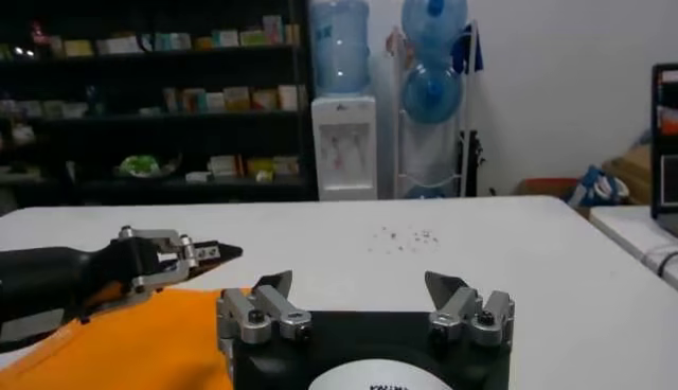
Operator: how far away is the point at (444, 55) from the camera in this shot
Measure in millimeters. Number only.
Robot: 1585
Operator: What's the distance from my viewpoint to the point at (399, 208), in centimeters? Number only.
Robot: 66.8
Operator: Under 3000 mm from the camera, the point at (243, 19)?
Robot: Yes
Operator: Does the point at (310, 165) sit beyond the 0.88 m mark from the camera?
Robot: Yes
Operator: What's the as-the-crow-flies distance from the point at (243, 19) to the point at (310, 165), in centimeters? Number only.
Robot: 85.6
